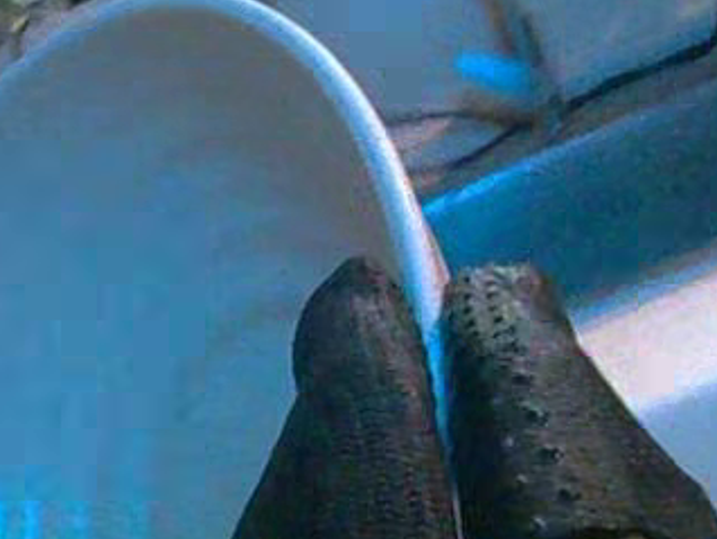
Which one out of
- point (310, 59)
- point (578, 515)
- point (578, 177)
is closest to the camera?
point (578, 515)

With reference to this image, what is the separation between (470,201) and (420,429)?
61.0 centimetres

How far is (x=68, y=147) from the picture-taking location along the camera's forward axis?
6.99 inches

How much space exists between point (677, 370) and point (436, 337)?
0.19m

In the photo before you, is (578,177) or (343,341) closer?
(343,341)

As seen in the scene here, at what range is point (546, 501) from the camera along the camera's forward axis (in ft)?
0.20

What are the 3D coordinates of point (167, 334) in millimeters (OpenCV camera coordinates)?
(-39, 13, 186)

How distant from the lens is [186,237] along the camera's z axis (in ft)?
0.58

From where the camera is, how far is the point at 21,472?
0.629 ft

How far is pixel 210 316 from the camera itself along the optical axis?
180mm

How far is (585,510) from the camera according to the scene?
0.06 metres

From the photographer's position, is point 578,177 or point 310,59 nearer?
point 310,59

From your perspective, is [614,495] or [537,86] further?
[537,86]

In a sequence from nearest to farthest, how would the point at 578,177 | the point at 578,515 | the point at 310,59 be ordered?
1. the point at 578,515
2. the point at 310,59
3. the point at 578,177

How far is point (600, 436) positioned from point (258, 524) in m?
0.03

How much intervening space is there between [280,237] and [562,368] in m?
0.09

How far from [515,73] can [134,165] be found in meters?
0.56

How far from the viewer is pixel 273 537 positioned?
0.07 m

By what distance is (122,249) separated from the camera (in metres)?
0.19

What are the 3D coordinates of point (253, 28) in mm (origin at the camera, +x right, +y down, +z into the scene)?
(-14, -33, 123)

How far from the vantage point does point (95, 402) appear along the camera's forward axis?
19.3 centimetres

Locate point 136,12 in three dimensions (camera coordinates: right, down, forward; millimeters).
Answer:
(-35, -41, 144)

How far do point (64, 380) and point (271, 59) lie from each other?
10.0cm
